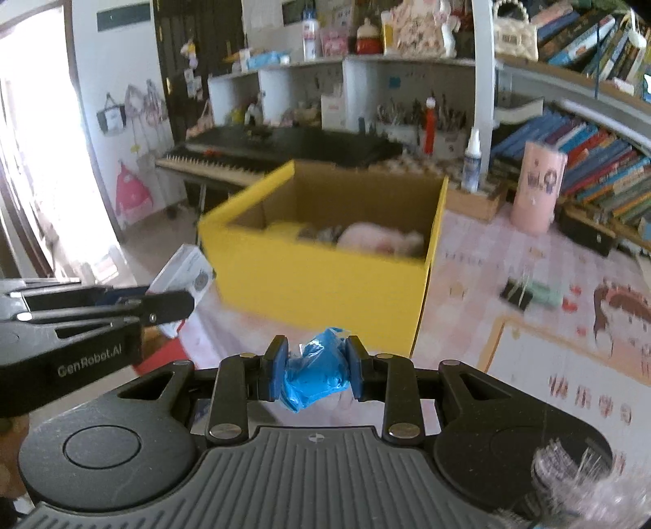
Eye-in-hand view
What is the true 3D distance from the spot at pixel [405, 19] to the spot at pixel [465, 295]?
608 millimetres
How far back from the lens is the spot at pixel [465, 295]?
350 millimetres
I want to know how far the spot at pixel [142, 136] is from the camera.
1952 millimetres
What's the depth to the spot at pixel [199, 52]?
1437 millimetres
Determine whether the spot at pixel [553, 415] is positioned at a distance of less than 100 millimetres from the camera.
yes
